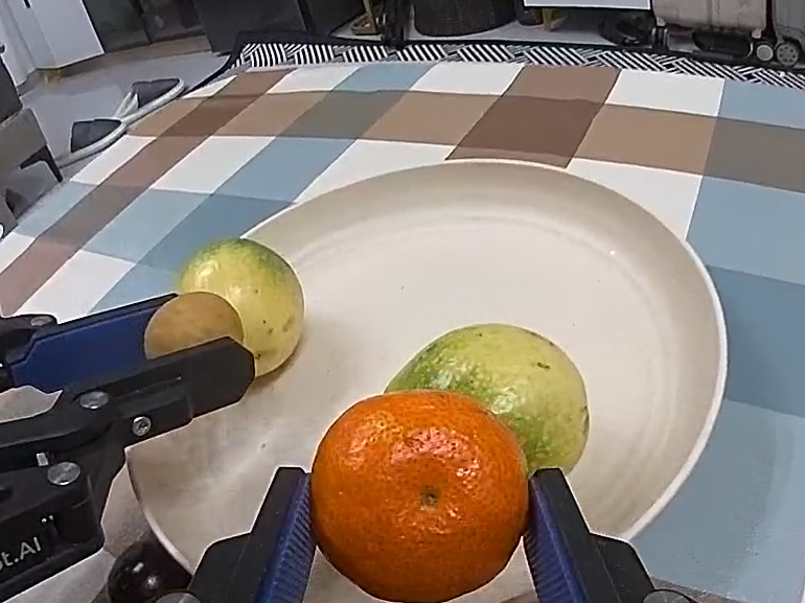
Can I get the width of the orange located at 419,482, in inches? 1.5 in.
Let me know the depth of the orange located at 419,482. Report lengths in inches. 4.2 in.
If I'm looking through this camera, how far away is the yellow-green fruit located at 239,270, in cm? 20.7 cm.
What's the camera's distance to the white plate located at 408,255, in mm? 262 mm.
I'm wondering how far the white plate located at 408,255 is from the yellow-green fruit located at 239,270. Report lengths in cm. 7.8 cm.
